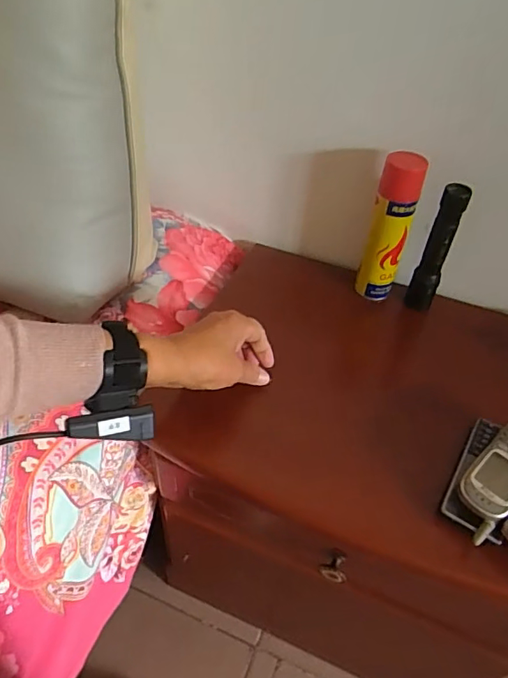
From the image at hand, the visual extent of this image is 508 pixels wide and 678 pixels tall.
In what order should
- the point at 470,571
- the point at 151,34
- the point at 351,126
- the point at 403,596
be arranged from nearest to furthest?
the point at 470,571 → the point at 403,596 → the point at 151,34 → the point at 351,126

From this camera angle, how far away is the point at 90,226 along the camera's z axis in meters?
0.523

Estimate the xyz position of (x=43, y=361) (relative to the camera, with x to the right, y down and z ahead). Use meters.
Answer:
(-0.148, 0.016, 0.351)

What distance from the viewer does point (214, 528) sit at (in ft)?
1.914

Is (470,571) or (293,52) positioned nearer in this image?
(470,571)

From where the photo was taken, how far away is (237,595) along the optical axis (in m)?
0.795

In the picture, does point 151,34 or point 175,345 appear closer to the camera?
point 175,345

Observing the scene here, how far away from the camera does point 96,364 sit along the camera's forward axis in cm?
37.5

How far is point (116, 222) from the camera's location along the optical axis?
52.5 cm

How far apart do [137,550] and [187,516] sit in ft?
0.323

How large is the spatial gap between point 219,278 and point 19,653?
0.457m

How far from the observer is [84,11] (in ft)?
1.409

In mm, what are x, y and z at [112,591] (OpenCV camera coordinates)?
(-177, 314, 621)

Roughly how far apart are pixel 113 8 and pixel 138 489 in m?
0.506

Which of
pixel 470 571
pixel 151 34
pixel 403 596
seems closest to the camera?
pixel 470 571

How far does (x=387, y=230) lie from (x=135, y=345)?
312 millimetres

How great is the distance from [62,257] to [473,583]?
19.25 inches

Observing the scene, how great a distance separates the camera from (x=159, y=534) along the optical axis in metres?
0.790

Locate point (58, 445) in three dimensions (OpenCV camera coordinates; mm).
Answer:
(-188, 103, 479)

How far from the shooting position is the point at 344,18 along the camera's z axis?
0.569 meters

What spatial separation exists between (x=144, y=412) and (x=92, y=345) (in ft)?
0.245

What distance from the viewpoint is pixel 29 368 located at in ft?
1.129
